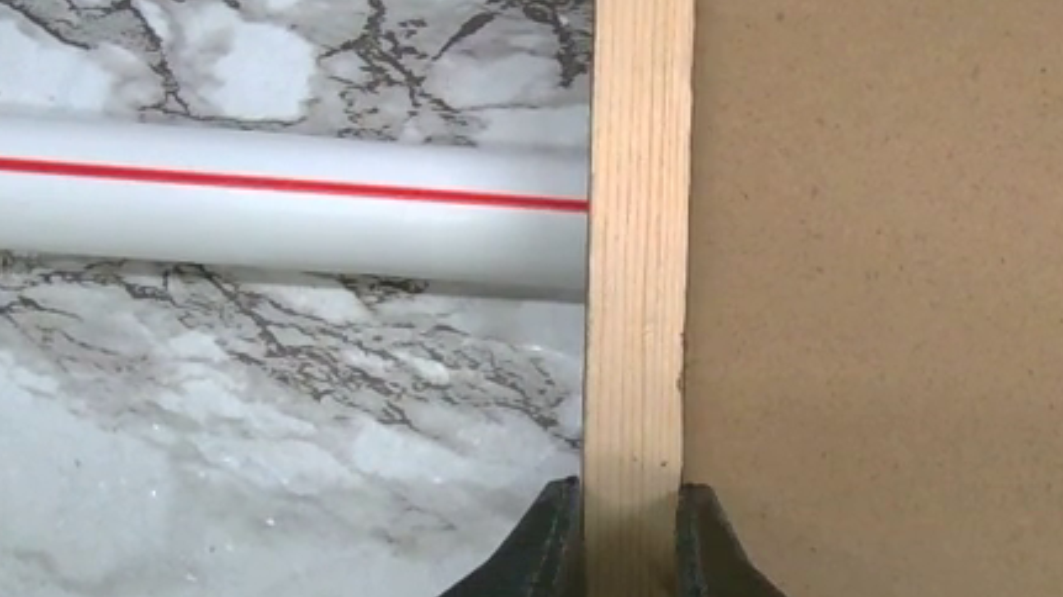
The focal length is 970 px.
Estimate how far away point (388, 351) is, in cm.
19.6
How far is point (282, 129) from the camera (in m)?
0.197
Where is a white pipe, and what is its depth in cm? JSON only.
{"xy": [489, 218], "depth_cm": 17.4}
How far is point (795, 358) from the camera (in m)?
0.158
